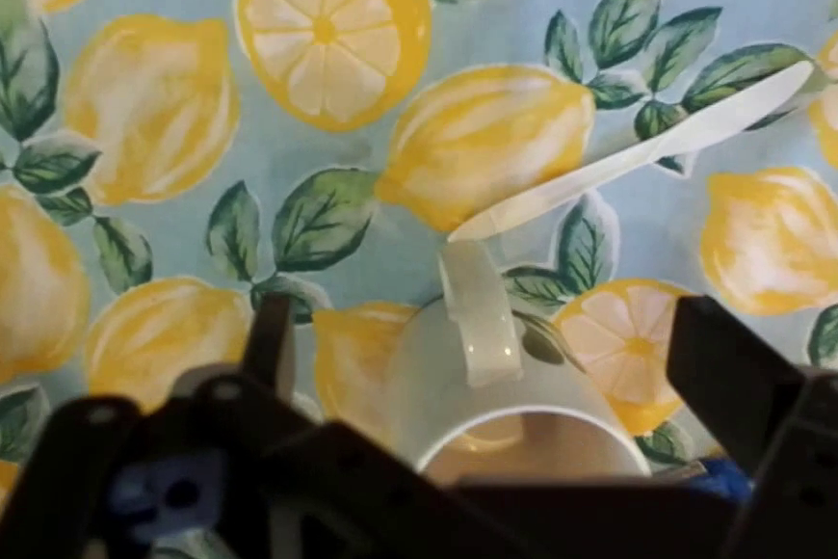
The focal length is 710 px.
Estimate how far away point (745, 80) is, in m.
0.282
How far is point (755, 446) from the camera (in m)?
0.129
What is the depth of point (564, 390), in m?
0.251
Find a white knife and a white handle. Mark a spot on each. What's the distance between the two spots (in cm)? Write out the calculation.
White knife: pixel (717, 123), depth ≈ 28.4 cm
White handle: pixel (477, 299), depth ≈ 26.1 cm
Difference in the image plane ≈ 12.1 cm
Depth difference = 28.4 - 26.1 = 2.3 cm
Straight-line distance = √(difference in the image plane² + depth difference²) = √(12.1² + 2.3²) = 12.3 cm
